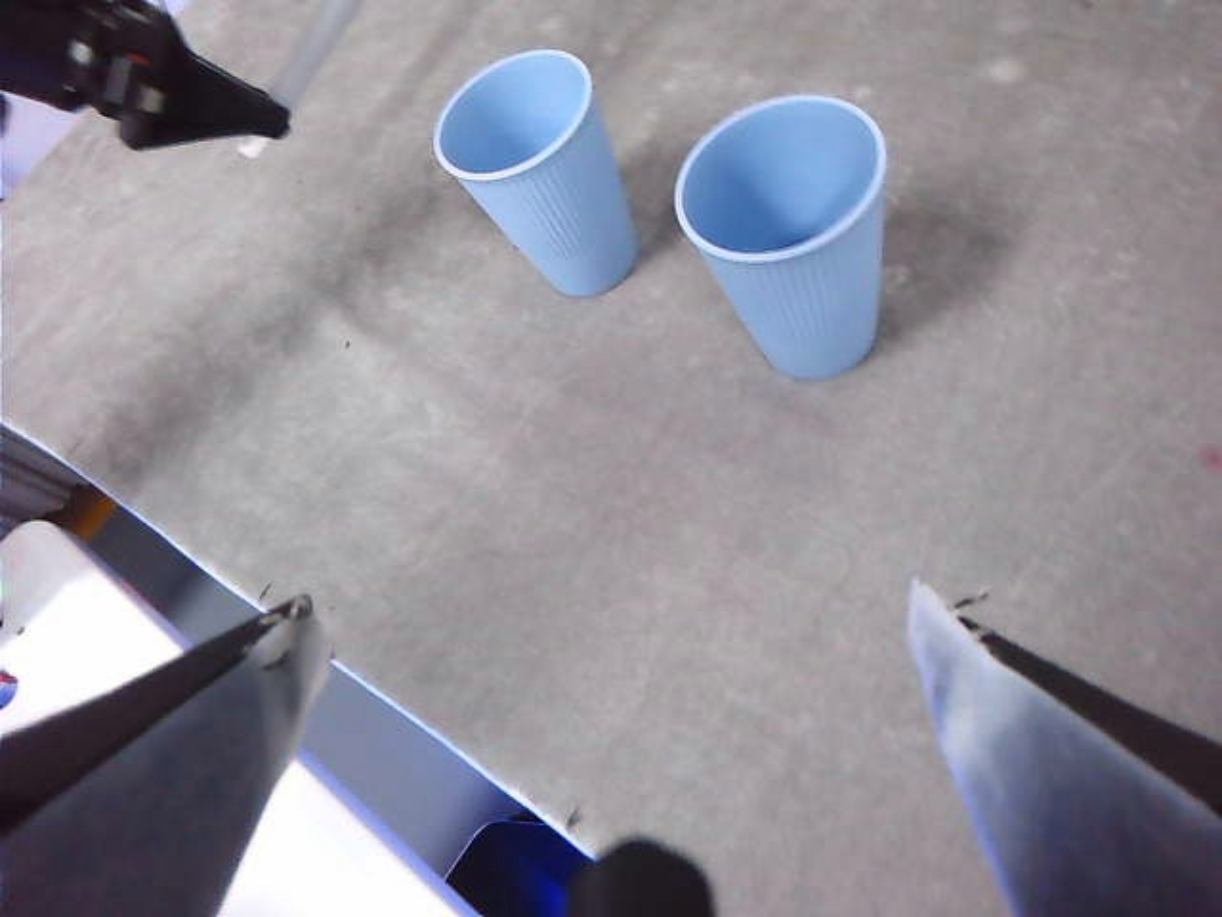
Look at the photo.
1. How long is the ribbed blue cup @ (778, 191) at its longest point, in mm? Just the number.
116
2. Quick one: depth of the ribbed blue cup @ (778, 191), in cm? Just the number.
39
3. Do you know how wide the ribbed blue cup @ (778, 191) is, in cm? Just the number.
8
